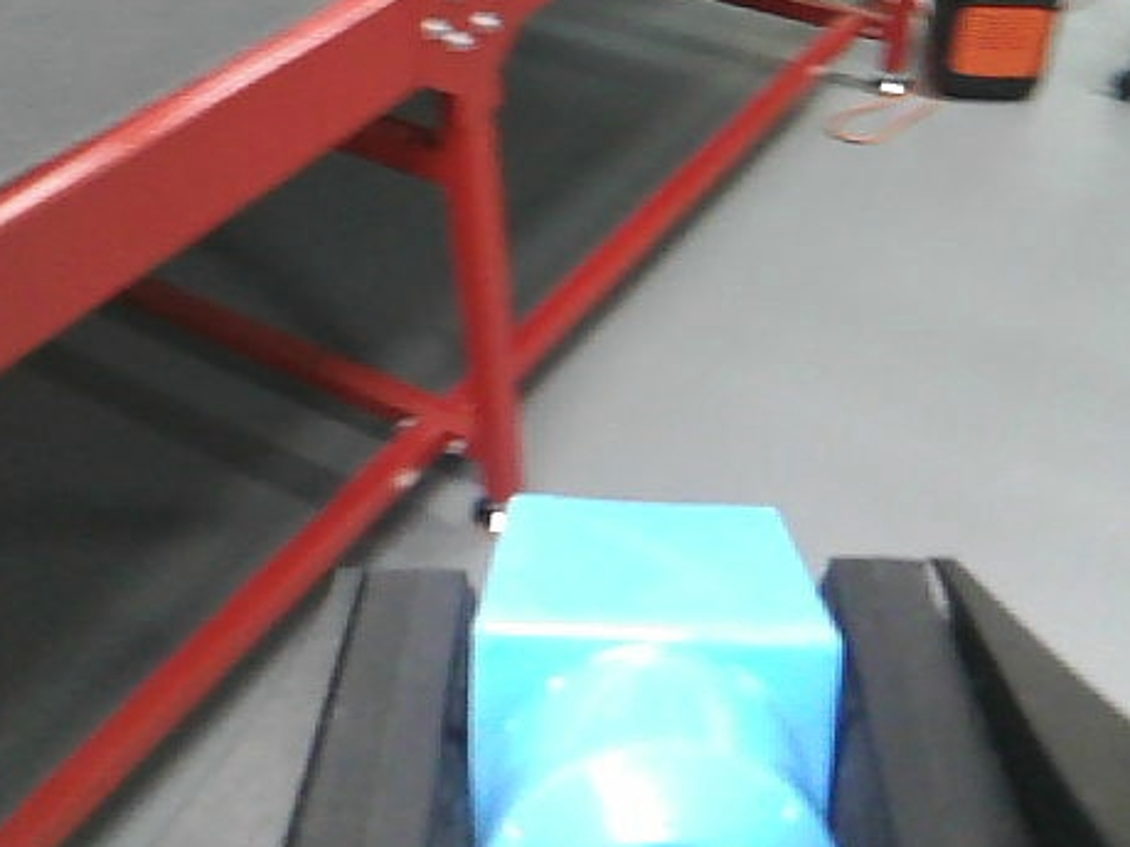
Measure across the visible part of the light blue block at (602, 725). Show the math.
Real size ≈ 3.0 cm
Edge pixels: (471, 725), (833, 725)
Apparent size = 833 - 471 = 362 px
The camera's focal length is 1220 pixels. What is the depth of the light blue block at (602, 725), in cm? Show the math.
Depth = focal length · real size / apparent size = 1220 · 3.0 / 362 = 10.1 cm
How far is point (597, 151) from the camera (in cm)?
232.0
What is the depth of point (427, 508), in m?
1.623
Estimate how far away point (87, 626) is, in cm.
148.2
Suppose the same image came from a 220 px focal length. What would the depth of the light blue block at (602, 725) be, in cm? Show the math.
Depth = focal length · real size / apparent size = 220 · 3.0 / 362 = 1.8 cm
